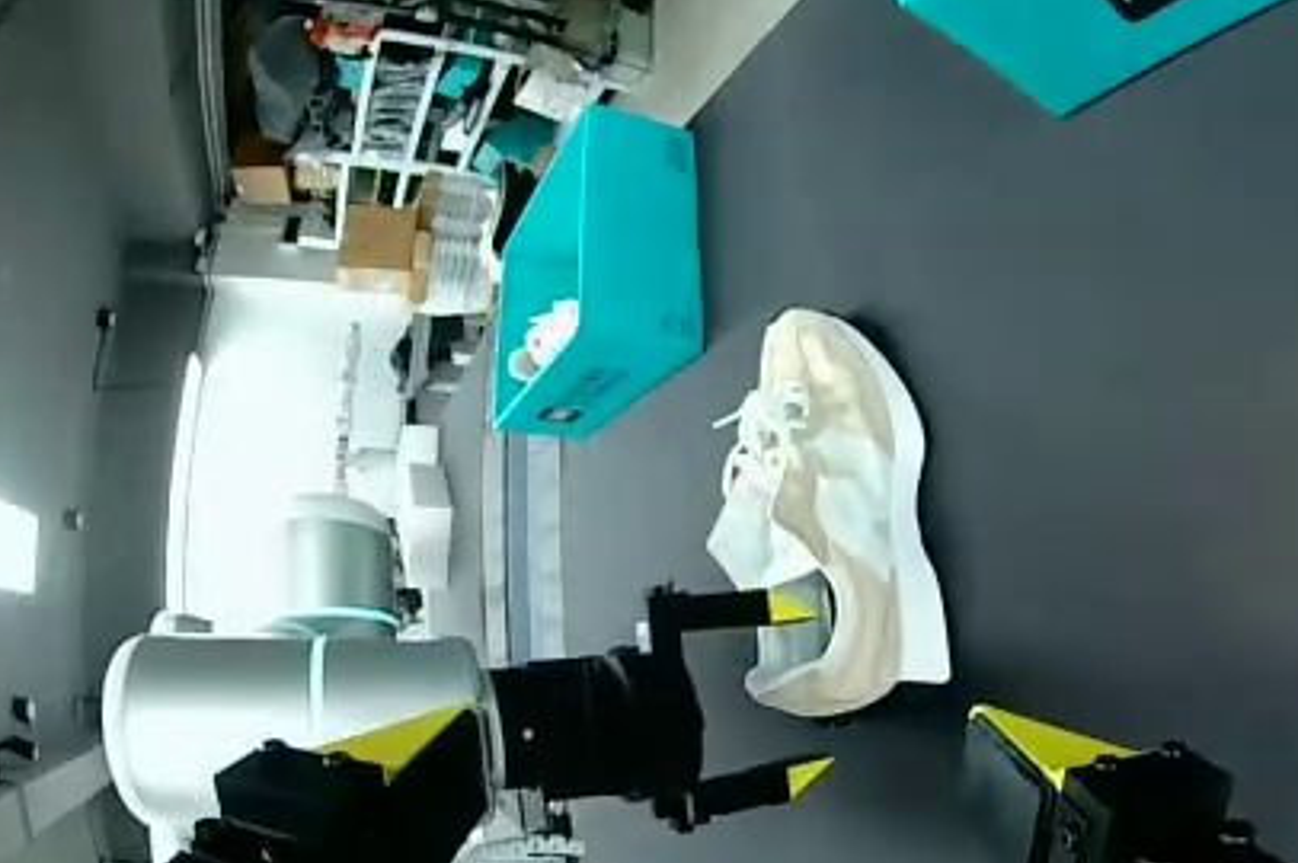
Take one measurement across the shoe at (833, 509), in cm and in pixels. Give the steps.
True size: about 12.8 cm
Edge pixels: (718, 524), (915, 500)
Size in pixels = sqrt((915 - 718)^2 + (524 - 500)^2) = 198 px
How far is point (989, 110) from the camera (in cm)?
38.1
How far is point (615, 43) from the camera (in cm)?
286.5
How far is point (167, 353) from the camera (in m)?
3.674
